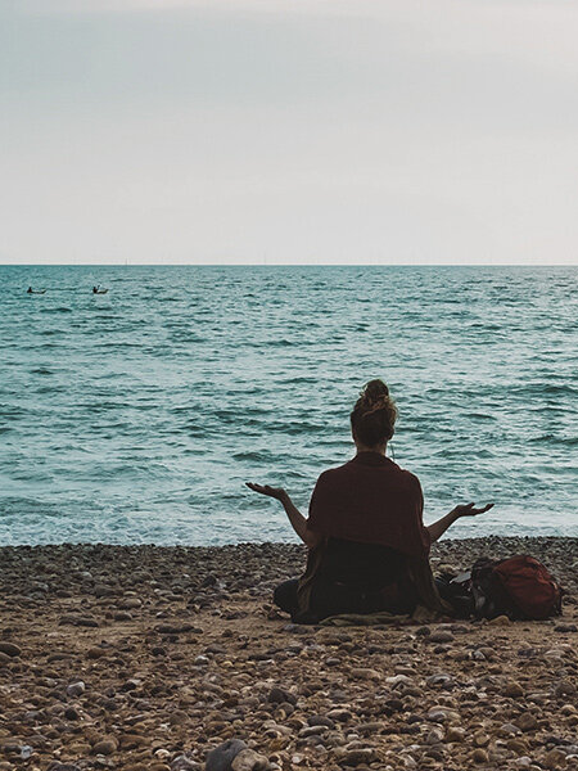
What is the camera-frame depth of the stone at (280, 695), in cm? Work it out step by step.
Edges: (267, 694), (297, 699)
True size parallel to the image plane: about 16.2 cm
Size in pixels = sqrt((297 - 267)^2 + (699 - 694)^2) = 30 px
Focal length: about 1020 px
Distance = focal length * true size / size in pixels = 1020 * 16.2 / 30 = 550.8 cm
